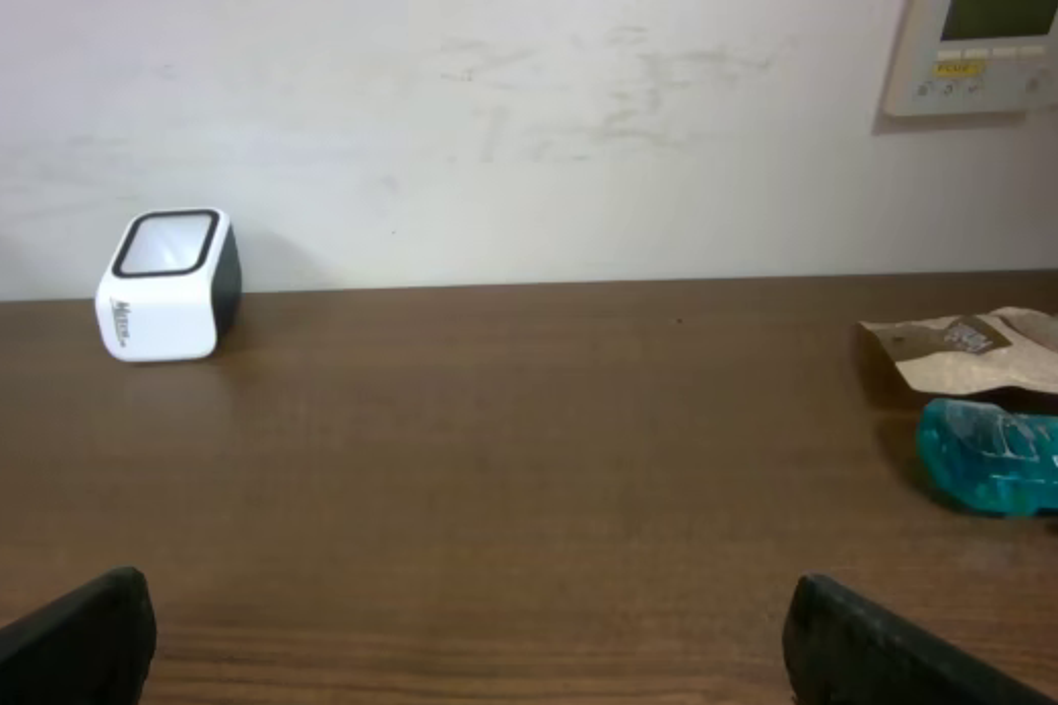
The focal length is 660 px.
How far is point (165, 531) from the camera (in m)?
0.355
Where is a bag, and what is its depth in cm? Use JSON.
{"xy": [992, 352], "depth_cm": 40.6}
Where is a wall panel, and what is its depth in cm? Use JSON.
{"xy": [1002, 51], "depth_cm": 51.6}
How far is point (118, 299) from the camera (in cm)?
49.9
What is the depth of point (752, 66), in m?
0.533
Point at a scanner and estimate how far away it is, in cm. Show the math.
Pixel: (165, 287)
Edges: (97, 288), (239, 282)
Apparent span = √((239 - 97)² + (288 - 282)²) = 142 px
Actual span ≈ 11.0 cm
Depth = focal length × actual span / apparent span = 660 × 11.0 / 142 = 51.1 cm
